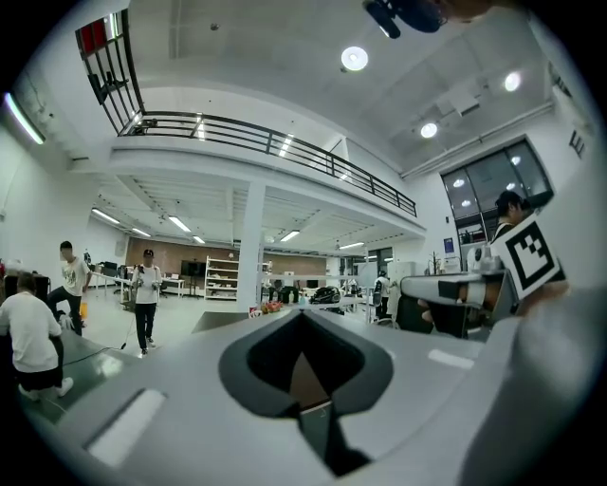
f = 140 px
(1) The surface at (x=404, y=208): how much farther than the surface at (x=206, y=162) in cm? Digits only.
Solution: 236
(2) How far into the scene is the surface at (x=184, y=153), counting from the camera in cm? Digits only.
Solution: 130
(3) How distant is the surface at (x=285, y=205) from the surface at (x=387, y=156) in cm? Digits only.
Solution: 381
(4) Calculate the distance from the surface at (x=184, y=153) to the surface at (x=225, y=289). Report lengths in cm. Digits only.
Solution: 521
